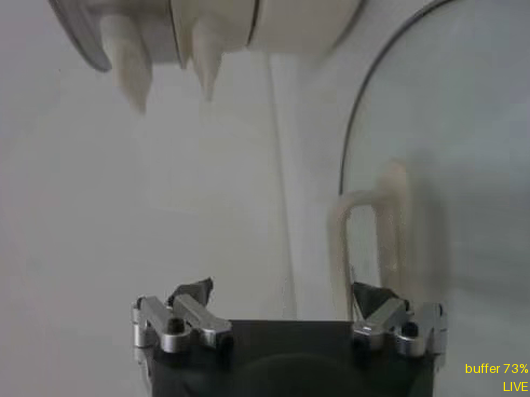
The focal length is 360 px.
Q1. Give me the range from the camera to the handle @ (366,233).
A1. 12.6in

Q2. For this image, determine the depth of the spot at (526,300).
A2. 6.8in

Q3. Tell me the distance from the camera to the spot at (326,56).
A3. 14.2in

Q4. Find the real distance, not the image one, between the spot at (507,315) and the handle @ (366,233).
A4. 5.6in

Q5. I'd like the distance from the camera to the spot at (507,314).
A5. 7.2in

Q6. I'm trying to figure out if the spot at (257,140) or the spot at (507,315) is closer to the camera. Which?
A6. The spot at (507,315)

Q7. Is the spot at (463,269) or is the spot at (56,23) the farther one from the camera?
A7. The spot at (56,23)

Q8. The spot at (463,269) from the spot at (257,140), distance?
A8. 17.2in

